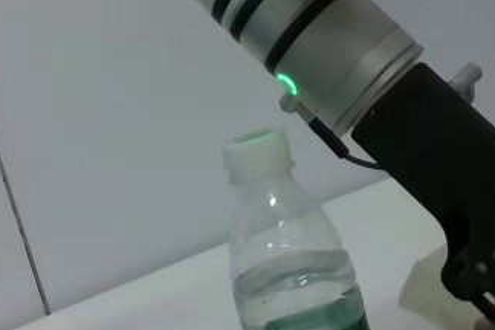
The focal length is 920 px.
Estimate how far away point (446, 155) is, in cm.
41.1
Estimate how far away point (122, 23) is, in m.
0.90
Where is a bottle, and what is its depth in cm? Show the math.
Location: (297, 291)
Opposite edges: (240, 320), (358, 287)
Span in pixels = sqrt((358 - 240)**2 + (320 - 287)**2) = 123 px
Physical span ~ 5.8 cm
Depth = focal length * physical span / span in pixels = 920 * 5.8 / 123 = 43.4 cm
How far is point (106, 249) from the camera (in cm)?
89.6
